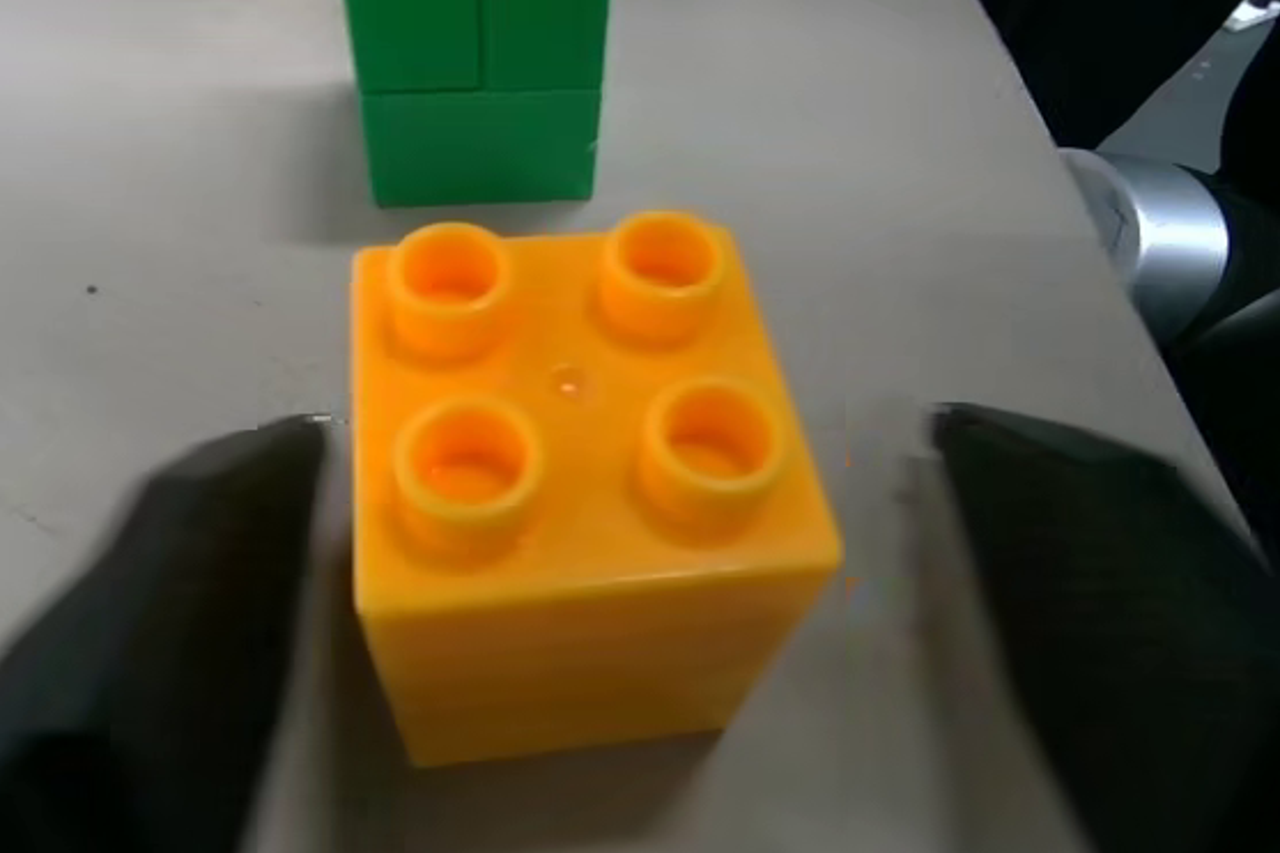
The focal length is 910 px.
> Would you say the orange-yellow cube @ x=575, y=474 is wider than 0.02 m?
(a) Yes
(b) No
a
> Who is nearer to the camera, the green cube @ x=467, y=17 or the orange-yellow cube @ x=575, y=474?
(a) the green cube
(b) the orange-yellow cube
b
